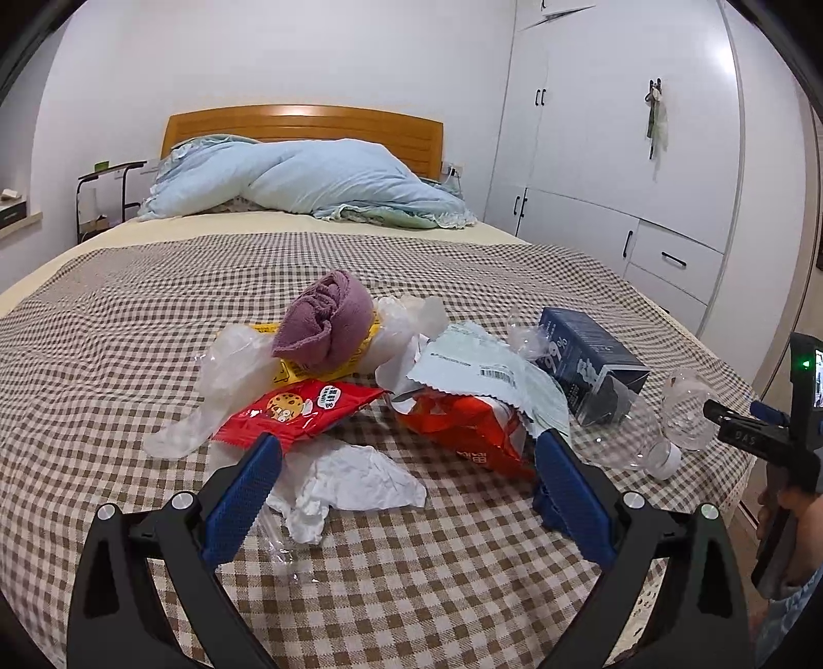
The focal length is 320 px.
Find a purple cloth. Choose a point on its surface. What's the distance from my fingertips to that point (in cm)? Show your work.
Where the fingertips would meet: pixel (407, 428), depth ~ 13.1 cm
Purple cloth: pixel (324, 326), depth ~ 21.2 cm
Ahead = object depth - fingertip depth = 21.2 - 13.1 = 8.1 cm
Right of the fingertips ~ -5.7 cm
Down from the fingertips ~ -4.8 cm
Distance = sqrt(ahead**2 + right**2 + down**2) = sqrt(8.1**2 + (-5.7)**2 + (-4.8)**2) = 11.0 cm
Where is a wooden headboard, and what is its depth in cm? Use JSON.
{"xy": [415, 140], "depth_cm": 171.4}
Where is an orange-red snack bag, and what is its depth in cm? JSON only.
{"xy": [301, 409], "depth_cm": 17.1}
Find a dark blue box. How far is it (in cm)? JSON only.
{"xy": [584, 354], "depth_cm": 25.9}
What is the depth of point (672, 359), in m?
0.411
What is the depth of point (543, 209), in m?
1.598
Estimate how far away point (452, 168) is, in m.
1.900
